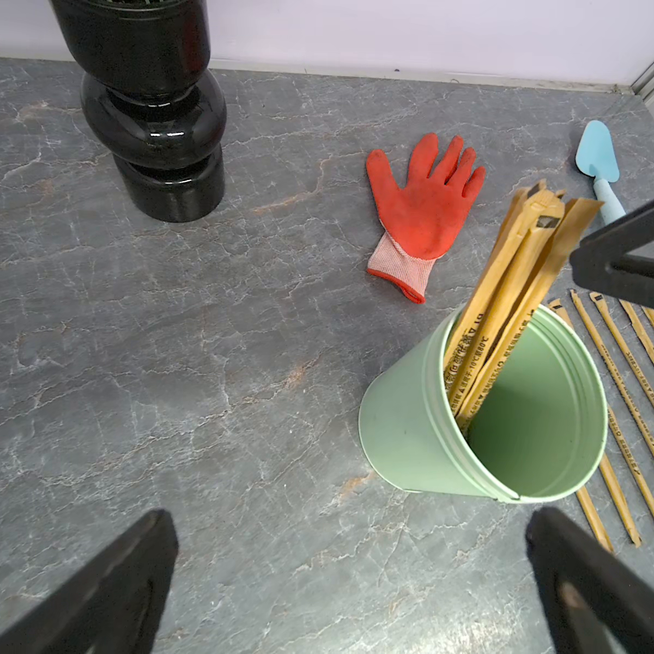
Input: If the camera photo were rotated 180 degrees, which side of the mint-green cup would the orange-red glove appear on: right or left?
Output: Right
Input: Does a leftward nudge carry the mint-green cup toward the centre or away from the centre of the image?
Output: Toward the centre
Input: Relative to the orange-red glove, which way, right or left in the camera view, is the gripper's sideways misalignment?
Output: Left
